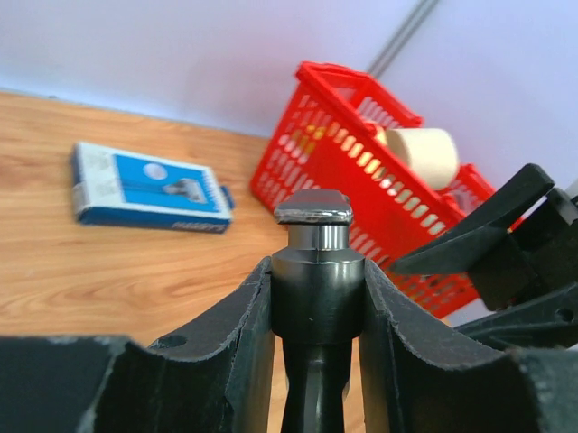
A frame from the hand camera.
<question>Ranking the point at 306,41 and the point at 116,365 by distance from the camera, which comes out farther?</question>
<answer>point at 306,41</answer>
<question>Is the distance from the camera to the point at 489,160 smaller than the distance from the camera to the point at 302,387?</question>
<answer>no</answer>
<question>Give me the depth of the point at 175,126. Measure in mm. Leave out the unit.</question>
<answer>723</answer>
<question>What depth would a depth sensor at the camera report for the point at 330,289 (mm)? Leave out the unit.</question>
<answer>112</answer>
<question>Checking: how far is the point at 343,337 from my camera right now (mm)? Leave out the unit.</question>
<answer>114</answer>
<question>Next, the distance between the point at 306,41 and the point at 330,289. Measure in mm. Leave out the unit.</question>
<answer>770</answer>
